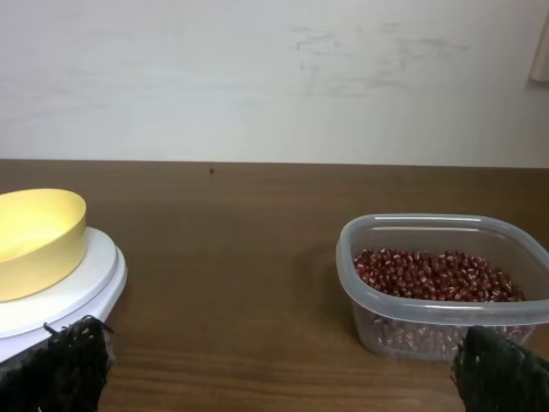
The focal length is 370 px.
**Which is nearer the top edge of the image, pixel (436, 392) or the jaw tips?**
the jaw tips

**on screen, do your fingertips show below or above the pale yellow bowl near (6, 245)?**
below

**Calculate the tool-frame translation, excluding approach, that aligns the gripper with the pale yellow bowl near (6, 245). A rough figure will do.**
264 mm left; 107 mm down

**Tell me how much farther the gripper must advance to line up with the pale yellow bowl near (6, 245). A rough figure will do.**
roughly 225 mm

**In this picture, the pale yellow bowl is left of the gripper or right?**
left

